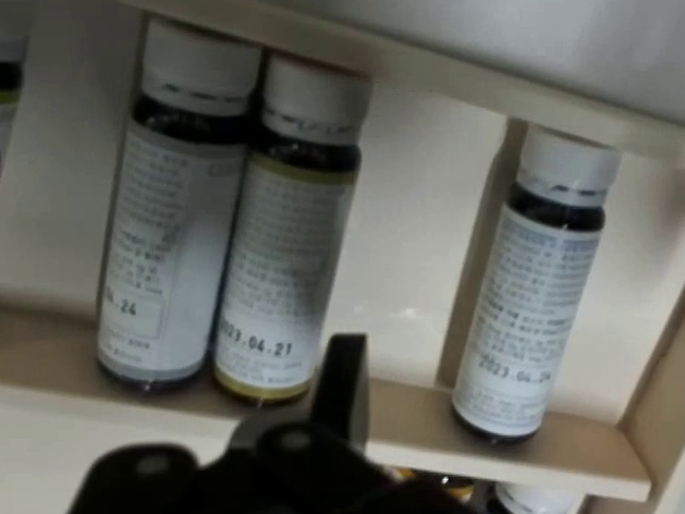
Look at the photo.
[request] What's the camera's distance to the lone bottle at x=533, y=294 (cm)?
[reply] 18.1 centimetres
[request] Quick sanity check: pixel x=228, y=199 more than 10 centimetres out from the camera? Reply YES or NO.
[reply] YES
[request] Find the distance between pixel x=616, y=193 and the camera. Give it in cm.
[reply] 19.3 centimetres
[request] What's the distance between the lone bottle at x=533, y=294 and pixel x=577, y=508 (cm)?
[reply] 8.7 centimetres
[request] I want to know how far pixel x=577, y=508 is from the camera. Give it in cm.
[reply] 23.1 centimetres
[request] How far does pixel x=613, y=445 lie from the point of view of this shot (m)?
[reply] 0.213 metres
